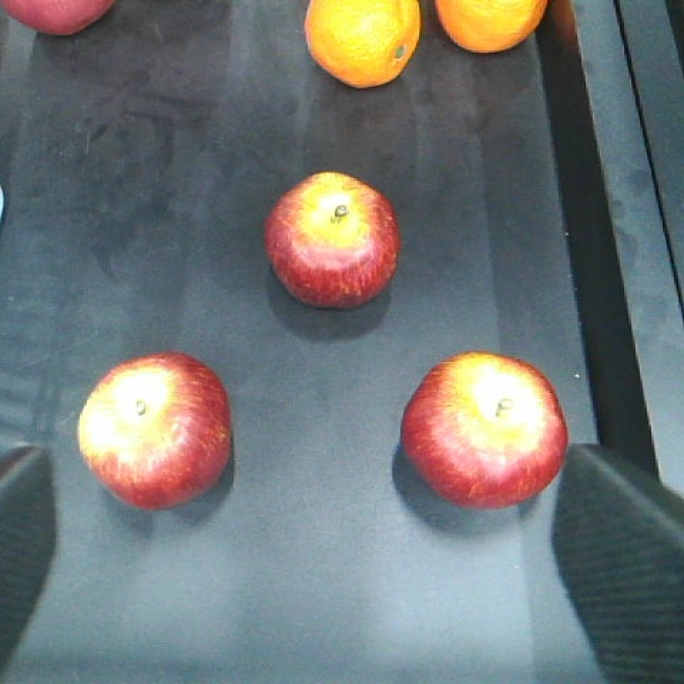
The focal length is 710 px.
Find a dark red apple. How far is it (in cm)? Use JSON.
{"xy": [483, 419], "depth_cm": 32.6}
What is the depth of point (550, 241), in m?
0.437
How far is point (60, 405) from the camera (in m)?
0.424
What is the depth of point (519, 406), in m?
0.328
